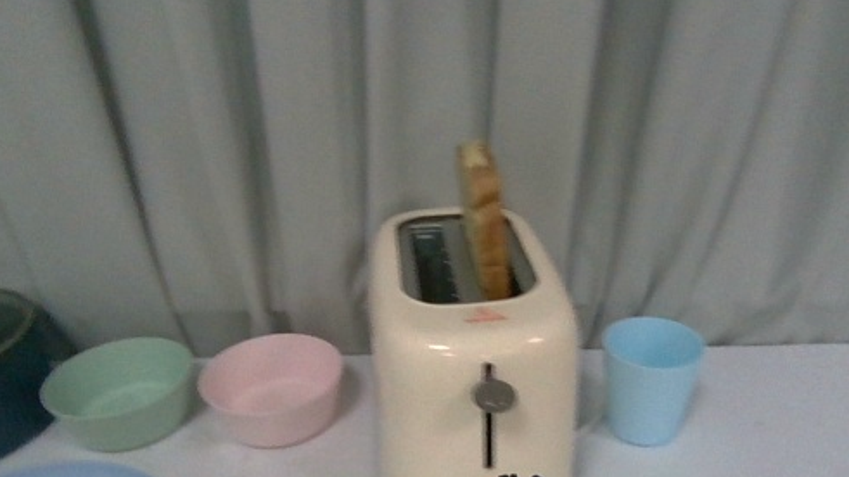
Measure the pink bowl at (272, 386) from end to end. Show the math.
True size ≈ 11.5 cm
Edge pixels: (199, 390), (338, 390)
Size in the image = 338 - 199 = 139 px
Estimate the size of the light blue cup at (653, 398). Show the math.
True size ≈ 10.3 cm
Edge pixels: (653, 318), (653, 445)
Size in the image = 445 - 318 = 127 px
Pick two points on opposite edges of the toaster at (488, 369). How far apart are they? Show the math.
True size ≈ 12.4 cm
Edge pixels: (375, 377), (577, 363)
Size in the image = √((577 - 375)² + (377 - 363)²) = 202 px
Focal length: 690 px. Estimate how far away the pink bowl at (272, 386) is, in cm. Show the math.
Distance from the camera = focal length × true size / size in the image = 690 × 11.5 / 139 = 57.1 cm
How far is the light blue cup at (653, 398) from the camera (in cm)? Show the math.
Distance from the camera = focal length × true size / size in the image = 690 × 10.3 / 127 = 56.0 cm
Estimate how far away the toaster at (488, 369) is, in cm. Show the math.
Distance from the camera = focal length × true size / size in the image = 690 × 12.4 / 202 = 42.4 cm
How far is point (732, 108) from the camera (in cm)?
51.8
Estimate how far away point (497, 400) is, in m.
0.384
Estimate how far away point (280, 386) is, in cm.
62.5
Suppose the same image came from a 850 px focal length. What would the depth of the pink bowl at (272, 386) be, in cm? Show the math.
Distance from the camera = focal length × true size / size in the image = 850 × 11.5 / 139 = 70.3 cm
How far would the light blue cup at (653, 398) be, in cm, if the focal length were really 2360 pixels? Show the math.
Distance from the camera = focal length × true size / size in the image = 2360 × 10.3 / 127 = 191.4 cm
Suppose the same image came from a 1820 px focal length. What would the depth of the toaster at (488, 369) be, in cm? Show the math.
Distance from the camera = focal length × true size / size in the image = 1820 × 12.4 / 202 = 111.7 cm
